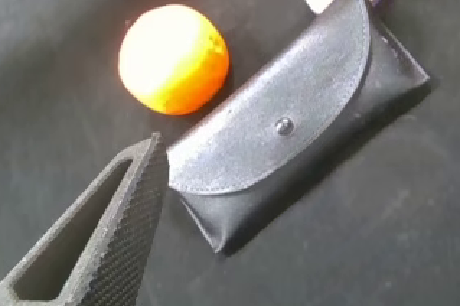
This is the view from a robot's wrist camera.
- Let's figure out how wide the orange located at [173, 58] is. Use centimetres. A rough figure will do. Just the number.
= 7
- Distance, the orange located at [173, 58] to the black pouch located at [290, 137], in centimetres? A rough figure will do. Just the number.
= 10
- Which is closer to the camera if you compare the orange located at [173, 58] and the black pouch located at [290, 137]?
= black pouch
